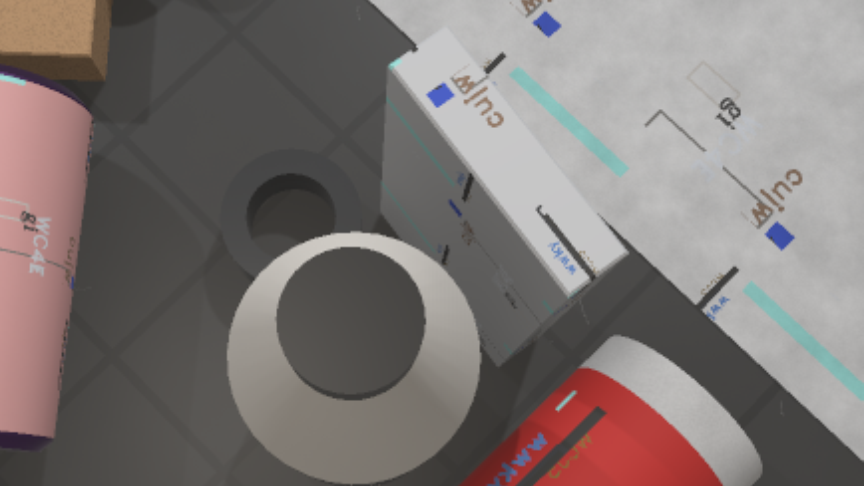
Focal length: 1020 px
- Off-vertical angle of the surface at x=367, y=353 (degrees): 90°
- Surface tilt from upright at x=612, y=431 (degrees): 65°
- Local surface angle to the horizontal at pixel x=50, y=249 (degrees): 66°
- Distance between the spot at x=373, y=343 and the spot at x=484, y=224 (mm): 76 millimeters
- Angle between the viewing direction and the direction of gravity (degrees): 15°
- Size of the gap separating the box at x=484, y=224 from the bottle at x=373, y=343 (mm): 17 millimeters
